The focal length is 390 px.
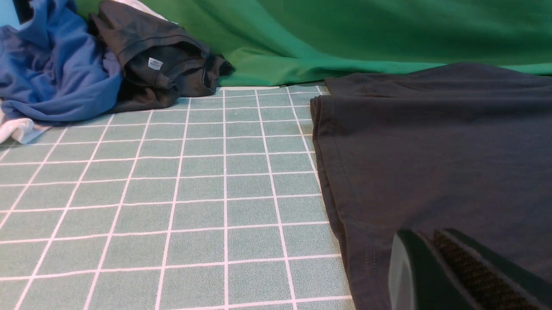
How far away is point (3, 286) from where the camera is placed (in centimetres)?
27.5

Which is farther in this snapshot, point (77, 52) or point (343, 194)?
point (77, 52)

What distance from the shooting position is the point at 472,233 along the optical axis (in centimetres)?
32.9

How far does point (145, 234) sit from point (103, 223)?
0.134 ft

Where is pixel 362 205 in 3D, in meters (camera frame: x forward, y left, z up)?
(0.356, -0.077, -0.042)

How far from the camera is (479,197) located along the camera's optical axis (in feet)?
1.213

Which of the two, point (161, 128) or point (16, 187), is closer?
point (16, 187)

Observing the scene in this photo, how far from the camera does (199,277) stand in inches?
11.24

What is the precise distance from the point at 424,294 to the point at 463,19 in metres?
0.600

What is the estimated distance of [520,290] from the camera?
0.079 m

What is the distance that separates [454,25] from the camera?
22.97 inches

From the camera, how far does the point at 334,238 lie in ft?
1.052

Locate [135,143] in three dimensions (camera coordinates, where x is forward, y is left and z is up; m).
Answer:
(0.439, 0.160, 0.018)

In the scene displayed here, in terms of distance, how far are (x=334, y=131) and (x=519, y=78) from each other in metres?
0.349

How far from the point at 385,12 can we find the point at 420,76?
109 millimetres

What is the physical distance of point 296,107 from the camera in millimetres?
522

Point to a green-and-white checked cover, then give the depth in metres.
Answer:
(172, 193), 0.366 metres

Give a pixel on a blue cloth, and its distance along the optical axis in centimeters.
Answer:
(56, 73), 48.6 centimeters

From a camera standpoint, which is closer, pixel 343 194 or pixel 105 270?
pixel 105 270
